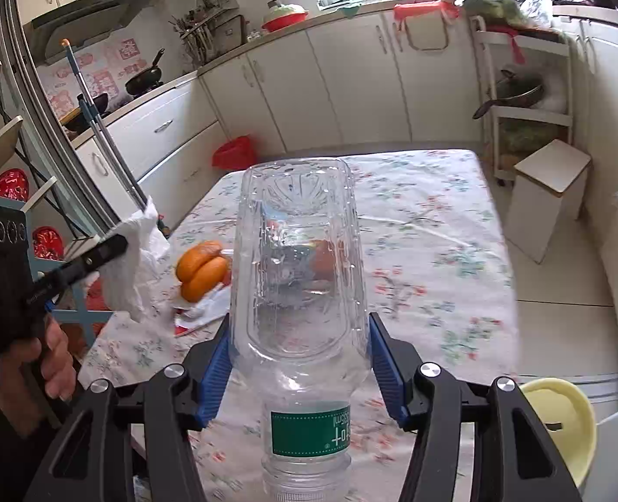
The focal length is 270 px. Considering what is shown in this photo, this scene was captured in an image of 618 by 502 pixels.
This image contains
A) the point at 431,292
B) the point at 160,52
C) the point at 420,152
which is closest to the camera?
the point at 431,292

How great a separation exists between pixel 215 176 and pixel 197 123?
342mm

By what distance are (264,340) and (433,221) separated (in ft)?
0.769

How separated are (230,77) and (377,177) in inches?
51.94

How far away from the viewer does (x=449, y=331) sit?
0.177 meters

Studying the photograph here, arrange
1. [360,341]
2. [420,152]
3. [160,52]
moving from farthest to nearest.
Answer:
[160,52] > [420,152] > [360,341]

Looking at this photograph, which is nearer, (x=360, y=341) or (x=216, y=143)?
(x=360, y=341)

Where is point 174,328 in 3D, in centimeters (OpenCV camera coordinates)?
(-15.5, 9.0, 27.1)

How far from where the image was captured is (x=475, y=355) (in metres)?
0.154

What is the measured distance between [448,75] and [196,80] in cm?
133.5

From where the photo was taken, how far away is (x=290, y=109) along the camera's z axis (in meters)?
1.268

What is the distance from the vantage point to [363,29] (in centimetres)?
82.5

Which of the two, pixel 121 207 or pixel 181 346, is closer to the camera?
pixel 181 346

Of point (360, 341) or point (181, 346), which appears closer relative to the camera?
point (360, 341)

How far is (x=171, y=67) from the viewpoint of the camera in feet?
4.729

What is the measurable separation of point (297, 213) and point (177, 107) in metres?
1.488

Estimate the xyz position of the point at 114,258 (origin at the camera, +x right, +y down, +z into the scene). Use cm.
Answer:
(-16.1, 0.6, 18.0)

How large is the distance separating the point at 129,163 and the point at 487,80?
5.313ft

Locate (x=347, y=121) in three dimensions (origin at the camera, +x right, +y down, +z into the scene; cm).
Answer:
(19.6, -64.6, 121.3)

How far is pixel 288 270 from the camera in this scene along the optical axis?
110 millimetres

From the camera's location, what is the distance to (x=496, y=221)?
234 millimetres

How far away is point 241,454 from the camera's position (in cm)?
15.0

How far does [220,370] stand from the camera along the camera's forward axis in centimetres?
8.7
